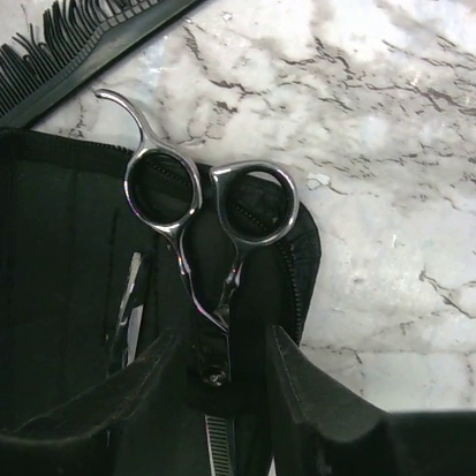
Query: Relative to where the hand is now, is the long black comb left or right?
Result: Left.
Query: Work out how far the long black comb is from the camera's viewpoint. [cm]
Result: 13.6 cm.
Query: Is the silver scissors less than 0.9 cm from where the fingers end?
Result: No.
